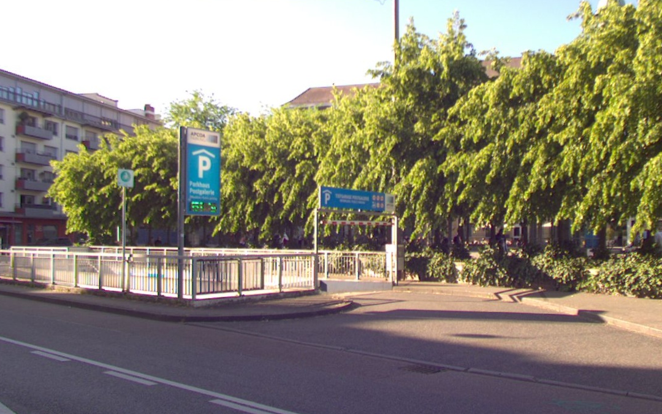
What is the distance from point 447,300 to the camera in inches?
624

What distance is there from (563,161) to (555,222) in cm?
282

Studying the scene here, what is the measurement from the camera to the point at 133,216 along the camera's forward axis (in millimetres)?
33836

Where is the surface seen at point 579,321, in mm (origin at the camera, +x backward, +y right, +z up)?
(-11410, 4688, -2099)

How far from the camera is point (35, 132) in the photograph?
66.0 meters

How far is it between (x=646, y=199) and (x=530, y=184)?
3111 millimetres

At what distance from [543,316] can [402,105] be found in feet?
33.6

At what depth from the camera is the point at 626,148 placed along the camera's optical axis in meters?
13.7

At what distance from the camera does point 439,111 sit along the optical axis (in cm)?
1947

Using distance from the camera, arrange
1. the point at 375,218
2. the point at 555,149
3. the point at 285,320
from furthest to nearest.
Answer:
the point at 375,218
the point at 555,149
the point at 285,320

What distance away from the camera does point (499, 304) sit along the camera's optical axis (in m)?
14.4

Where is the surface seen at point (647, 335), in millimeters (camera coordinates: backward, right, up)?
(-9849, 5161, -2030)

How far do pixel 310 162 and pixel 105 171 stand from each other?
14926 mm

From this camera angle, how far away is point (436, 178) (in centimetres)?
1911

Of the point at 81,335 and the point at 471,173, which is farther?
the point at 471,173

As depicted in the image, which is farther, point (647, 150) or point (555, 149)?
point (555, 149)

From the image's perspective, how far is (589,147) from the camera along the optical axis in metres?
15.0

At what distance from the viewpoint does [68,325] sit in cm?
1141

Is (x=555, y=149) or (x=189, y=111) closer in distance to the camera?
(x=555, y=149)

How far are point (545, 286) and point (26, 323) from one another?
505 inches

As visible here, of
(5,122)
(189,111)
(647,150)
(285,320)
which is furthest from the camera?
(5,122)

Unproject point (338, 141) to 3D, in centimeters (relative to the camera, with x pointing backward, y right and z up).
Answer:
(-2362, 30, 244)

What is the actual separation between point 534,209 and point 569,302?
3.50 m
